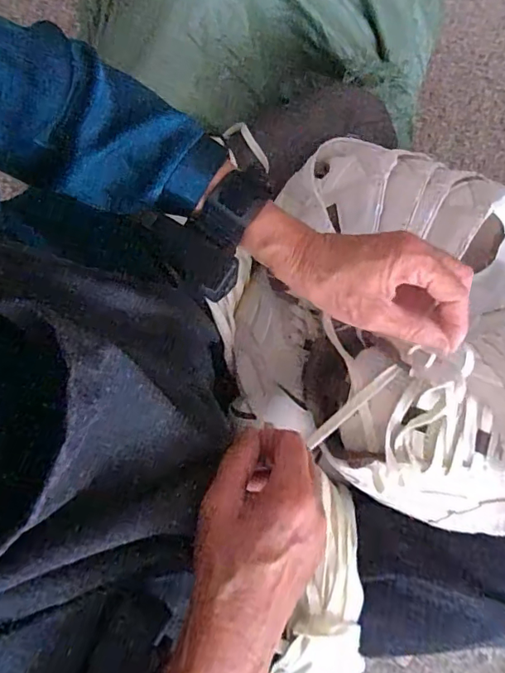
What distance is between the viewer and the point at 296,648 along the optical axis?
0.424 metres

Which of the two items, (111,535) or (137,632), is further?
(137,632)

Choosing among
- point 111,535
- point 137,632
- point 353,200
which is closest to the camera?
point 111,535

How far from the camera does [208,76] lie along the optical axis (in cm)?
52.5

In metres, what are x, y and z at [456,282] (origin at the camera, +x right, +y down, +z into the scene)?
(0.135, -0.041, 0.325)

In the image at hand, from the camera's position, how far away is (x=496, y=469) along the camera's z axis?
1.260 feet

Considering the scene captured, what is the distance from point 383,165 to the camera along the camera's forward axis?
16.76 inches

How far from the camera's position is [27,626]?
0.288 metres

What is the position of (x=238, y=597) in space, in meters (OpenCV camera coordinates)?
(-0.008, 0.126, 0.303)

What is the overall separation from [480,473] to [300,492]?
0.488ft

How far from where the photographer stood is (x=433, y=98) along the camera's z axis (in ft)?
2.975

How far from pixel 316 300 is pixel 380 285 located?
0.143ft

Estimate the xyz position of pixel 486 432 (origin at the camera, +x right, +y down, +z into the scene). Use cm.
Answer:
(16.8, 5.9, 38.6)

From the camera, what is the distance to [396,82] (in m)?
0.585

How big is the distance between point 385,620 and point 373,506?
0.235 ft

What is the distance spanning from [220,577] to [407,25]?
0.683 metres

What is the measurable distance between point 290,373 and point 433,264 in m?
0.195

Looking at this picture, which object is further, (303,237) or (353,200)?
(353,200)

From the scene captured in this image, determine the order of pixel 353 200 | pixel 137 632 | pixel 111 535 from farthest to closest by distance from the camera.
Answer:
pixel 353 200 > pixel 137 632 > pixel 111 535

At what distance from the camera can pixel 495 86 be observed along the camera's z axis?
0.906 metres

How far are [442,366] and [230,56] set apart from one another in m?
0.414

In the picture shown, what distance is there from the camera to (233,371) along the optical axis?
486 mm
